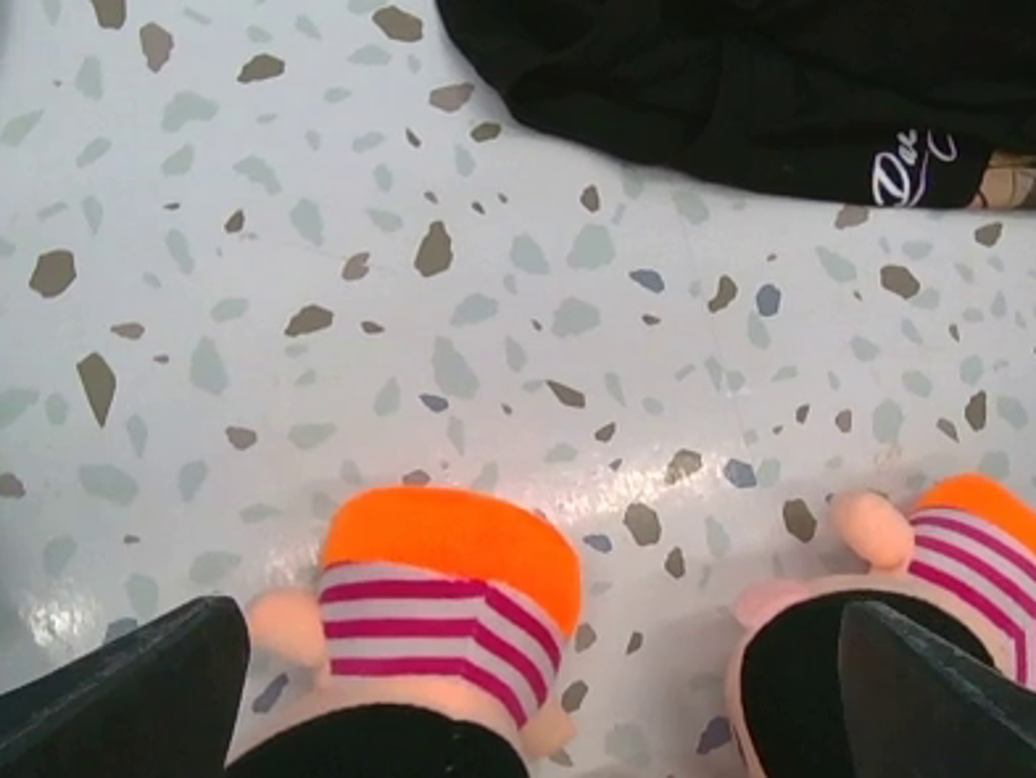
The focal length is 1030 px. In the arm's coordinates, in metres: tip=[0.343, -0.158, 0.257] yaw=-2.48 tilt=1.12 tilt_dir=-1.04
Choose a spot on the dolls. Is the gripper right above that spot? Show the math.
Dolls: at (425, 634)
Where the gripper would land: (407, 676)
Offset right in the image ≈ 0.006 m
Offset up in the image ≈ 0.012 m
Image right, in the arm's axes = (cos(yaw), sin(yaw)) = (cos(-2.48), sin(-2.48)) = (-0.789, -0.614)
Image up, in the arm's axes = (-sin(yaw), cos(yaw)) = (0.614, -0.789)
Move = offset right × image right + offset up × image up = 0.006 × (-0.789, -0.614) + 0.012 × (0.614, -0.789) = (0.003, -0.013) m
New position = tip + move = (0.343, -0.158) + (0.003, -0.013) = (0.346, -0.171) m
Length of the move = √(0.003² + (-0.013)²) = 0.013 m
Lined up (within 0.02 m)? 0.013 < 0.02, so yes
